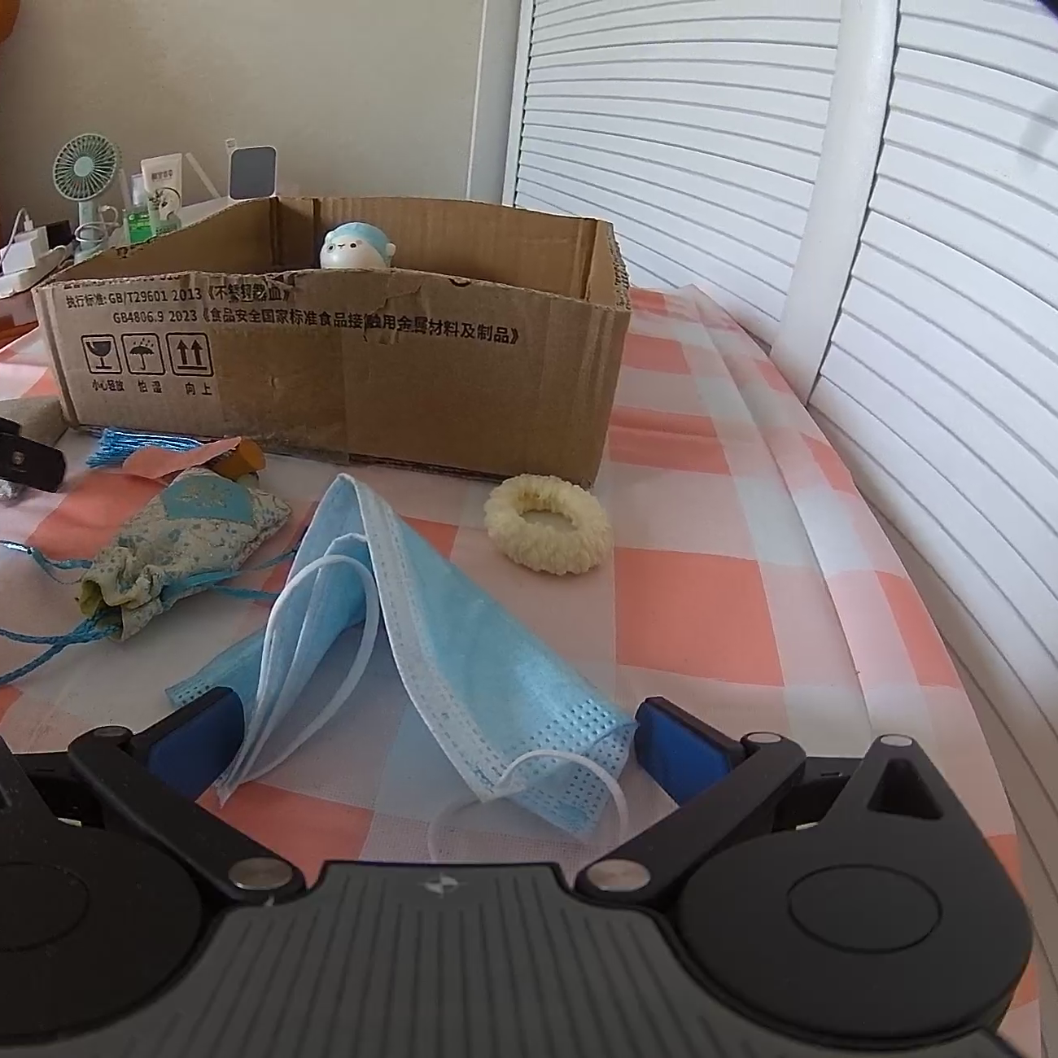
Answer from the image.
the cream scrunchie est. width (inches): 1.8
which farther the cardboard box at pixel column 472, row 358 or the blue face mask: cardboard box
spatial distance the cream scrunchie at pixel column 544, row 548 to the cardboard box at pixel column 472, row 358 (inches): 2.7
